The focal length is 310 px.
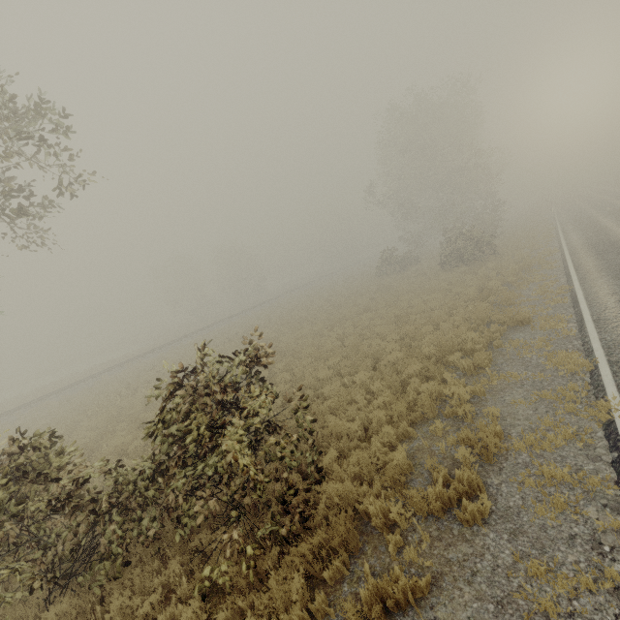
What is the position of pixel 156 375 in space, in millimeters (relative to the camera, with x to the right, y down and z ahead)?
(-10889, 4637, 21984)

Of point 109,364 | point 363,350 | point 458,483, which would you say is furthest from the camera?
point 109,364

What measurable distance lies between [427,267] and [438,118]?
16.1 meters

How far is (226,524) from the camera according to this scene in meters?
6.72

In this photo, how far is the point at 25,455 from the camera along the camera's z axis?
5.64m

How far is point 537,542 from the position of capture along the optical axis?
4234 mm

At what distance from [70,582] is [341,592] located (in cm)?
589

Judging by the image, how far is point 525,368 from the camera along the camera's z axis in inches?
328

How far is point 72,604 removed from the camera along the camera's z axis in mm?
5414

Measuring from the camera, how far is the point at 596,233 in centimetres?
1994

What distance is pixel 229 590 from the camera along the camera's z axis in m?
4.68

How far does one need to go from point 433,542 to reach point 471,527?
24.7 inches

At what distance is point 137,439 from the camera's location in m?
12.1

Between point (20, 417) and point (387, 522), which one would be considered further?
point (20, 417)

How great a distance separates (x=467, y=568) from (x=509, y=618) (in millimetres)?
659

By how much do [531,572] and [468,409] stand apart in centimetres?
334

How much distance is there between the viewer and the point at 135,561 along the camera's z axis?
5891 mm

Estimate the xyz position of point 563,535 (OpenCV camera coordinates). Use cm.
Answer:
(344, 306, 421)

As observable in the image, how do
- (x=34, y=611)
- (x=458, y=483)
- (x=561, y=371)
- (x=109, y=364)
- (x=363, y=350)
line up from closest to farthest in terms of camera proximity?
(x=458, y=483) → (x=34, y=611) → (x=561, y=371) → (x=363, y=350) → (x=109, y=364)

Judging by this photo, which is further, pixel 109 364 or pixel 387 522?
pixel 109 364

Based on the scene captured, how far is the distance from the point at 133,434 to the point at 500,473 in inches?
493

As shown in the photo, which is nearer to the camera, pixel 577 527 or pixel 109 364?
pixel 577 527
